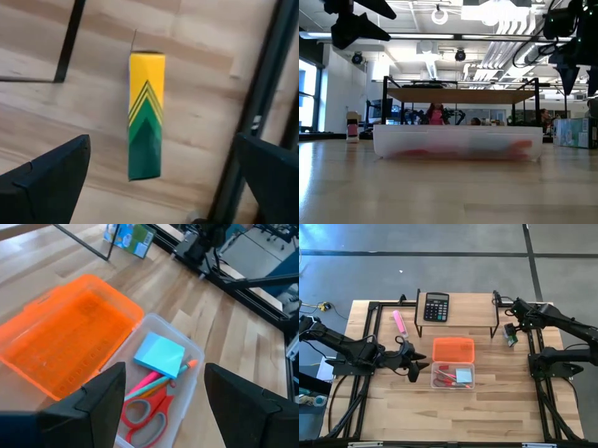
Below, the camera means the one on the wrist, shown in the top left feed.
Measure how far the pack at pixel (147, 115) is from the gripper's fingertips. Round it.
6 cm.
